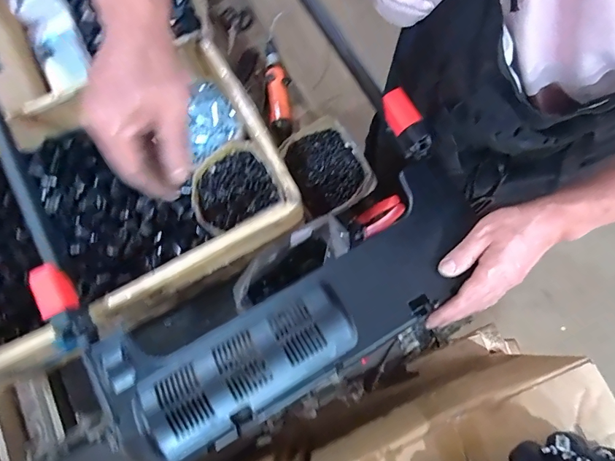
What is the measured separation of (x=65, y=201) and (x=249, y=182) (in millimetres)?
302

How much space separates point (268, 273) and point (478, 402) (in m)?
0.37

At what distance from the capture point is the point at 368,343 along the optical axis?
0.47m

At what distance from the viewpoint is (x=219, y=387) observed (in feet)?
1.50

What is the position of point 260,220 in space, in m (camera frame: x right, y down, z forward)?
(-0.065, -0.014, 0.574)

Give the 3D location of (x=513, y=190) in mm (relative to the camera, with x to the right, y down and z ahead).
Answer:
(318, -62, 621)

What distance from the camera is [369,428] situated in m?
0.51

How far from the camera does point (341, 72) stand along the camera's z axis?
1.33 meters

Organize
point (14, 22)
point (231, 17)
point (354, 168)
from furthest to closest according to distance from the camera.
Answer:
point (231, 17) → point (14, 22) → point (354, 168)

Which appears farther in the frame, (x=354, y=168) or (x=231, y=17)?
(x=231, y=17)

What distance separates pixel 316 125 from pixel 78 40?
0.49 metres

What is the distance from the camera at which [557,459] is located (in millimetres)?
380

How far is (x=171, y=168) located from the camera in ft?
1.25

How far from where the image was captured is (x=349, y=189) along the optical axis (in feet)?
2.38

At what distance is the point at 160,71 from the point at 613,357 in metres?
1.70

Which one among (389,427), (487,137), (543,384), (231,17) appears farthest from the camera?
(231,17)

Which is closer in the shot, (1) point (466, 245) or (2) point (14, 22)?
(1) point (466, 245)

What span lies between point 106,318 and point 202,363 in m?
0.19

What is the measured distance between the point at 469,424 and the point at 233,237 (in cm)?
36.6

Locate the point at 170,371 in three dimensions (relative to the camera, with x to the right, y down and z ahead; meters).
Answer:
(-0.151, 0.156, 0.462)

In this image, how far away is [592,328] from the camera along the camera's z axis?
1.43 metres

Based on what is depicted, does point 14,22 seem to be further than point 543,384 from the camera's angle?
Yes

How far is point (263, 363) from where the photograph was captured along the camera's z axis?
464 millimetres
